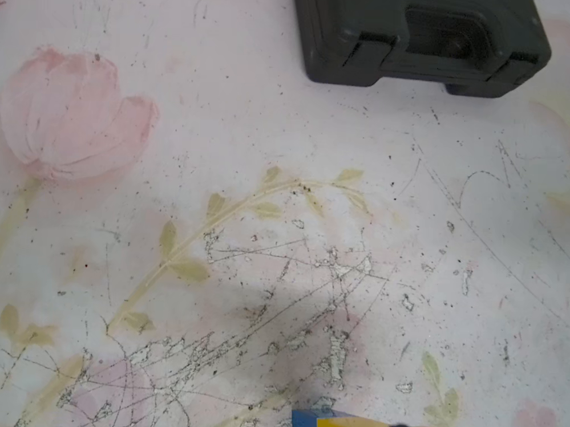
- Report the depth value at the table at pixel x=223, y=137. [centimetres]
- It's 31.8 centimetres away.
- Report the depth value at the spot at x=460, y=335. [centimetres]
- It's 34.9 centimetres away.
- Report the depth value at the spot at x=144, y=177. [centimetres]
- It's 28.2 centimetres away.
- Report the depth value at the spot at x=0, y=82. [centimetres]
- It's 26.0 centimetres away.
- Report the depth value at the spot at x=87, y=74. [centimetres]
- It's 28.8 centimetres away.
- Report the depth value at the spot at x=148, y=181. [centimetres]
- It's 28.2 centimetres away.
